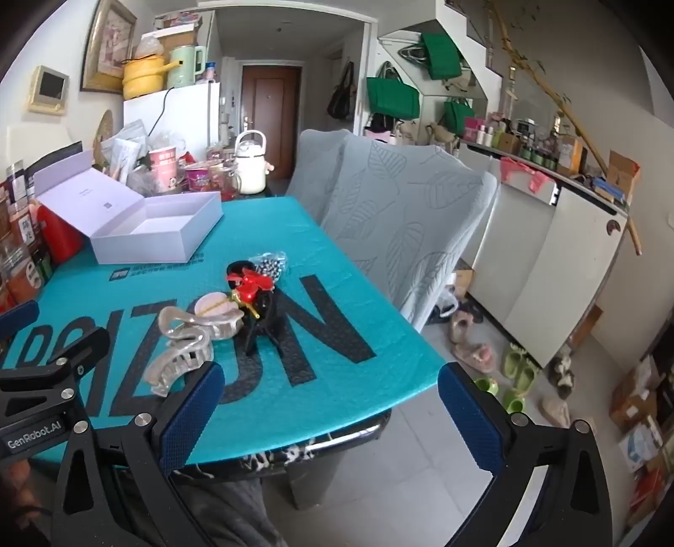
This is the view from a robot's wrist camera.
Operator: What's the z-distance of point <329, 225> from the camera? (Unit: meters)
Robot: 0.677 m
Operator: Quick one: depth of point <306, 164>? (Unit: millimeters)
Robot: 1020 mm
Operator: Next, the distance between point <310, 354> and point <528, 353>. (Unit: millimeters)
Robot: 1513 mm
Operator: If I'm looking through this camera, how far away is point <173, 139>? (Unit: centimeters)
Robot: 74.2 cm
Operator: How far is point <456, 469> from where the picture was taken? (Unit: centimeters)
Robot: 70.4 cm
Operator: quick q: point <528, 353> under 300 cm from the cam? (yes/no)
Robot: yes
